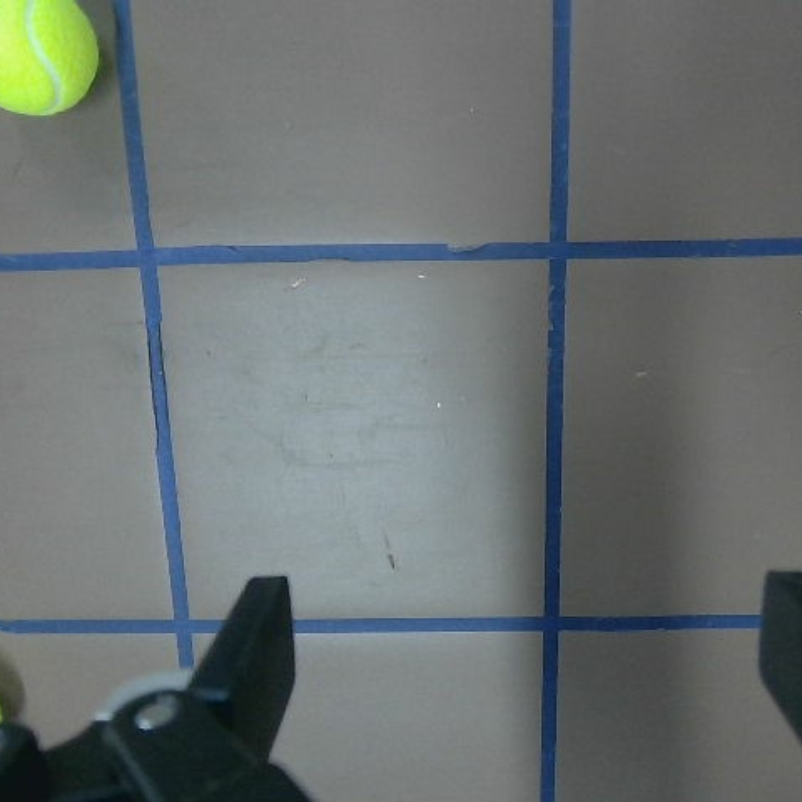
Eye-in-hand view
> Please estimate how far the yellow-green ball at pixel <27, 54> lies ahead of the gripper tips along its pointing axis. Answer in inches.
9.9 inches.
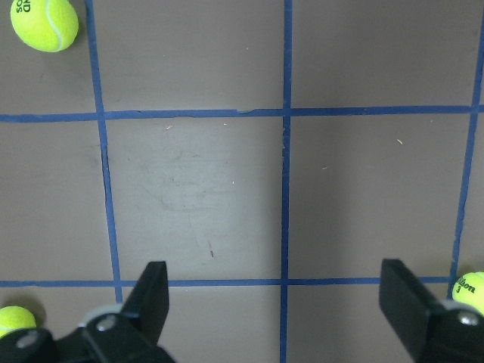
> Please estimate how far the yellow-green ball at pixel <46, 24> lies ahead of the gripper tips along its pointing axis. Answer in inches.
9.9 inches.
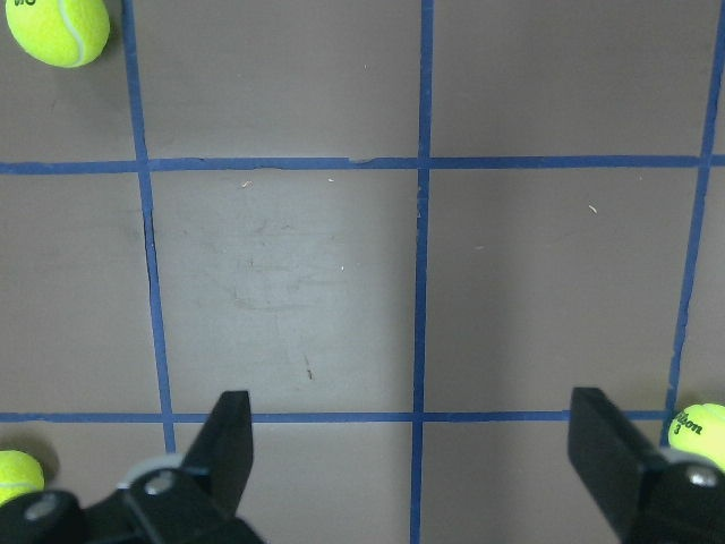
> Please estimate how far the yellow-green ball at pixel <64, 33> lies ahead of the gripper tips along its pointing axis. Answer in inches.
9.9 inches.
